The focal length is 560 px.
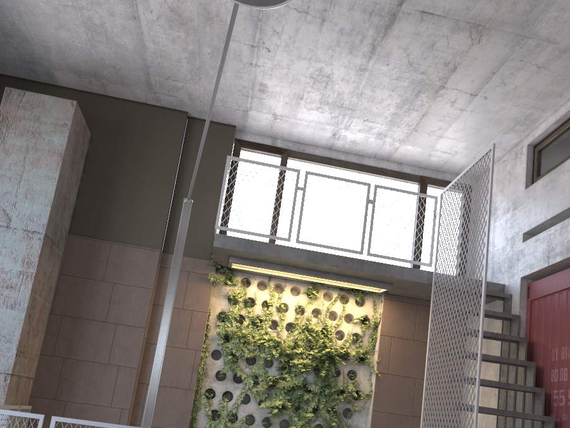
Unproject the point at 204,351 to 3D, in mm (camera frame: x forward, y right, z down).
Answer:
(7103, -1046, 1770)

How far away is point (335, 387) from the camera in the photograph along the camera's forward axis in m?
7.12

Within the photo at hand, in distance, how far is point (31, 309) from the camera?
6143mm

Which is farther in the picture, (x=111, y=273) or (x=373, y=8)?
(x=111, y=273)

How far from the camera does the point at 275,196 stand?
314 inches

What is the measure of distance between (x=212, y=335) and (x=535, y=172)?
14.9 ft

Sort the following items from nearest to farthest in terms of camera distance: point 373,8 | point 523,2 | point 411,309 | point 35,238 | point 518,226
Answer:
point 523,2
point 373,8
point 35,238
point 518,226
point 411,309

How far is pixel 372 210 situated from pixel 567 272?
2.33 m

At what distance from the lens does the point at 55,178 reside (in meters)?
6.53

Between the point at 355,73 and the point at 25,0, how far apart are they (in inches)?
140

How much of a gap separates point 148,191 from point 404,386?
423 centimetres

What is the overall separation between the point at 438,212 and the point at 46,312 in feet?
16.2

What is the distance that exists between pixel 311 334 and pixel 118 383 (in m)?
2.53

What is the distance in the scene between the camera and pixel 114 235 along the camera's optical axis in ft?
23.7

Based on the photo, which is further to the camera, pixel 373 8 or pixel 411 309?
pixel 411 309

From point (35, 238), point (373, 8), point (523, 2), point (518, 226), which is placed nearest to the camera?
point (523, 2)

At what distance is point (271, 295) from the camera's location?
7.45 metres

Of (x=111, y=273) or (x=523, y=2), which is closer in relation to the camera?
(x=523, y=2)

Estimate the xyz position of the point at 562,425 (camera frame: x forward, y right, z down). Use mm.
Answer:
(5294, 2791, 2104)

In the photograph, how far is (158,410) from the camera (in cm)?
665

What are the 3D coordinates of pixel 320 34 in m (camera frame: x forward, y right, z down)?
(6.09, 0.36, -1.82)

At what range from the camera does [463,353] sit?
213 inches

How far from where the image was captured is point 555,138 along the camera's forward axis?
22.1 ft
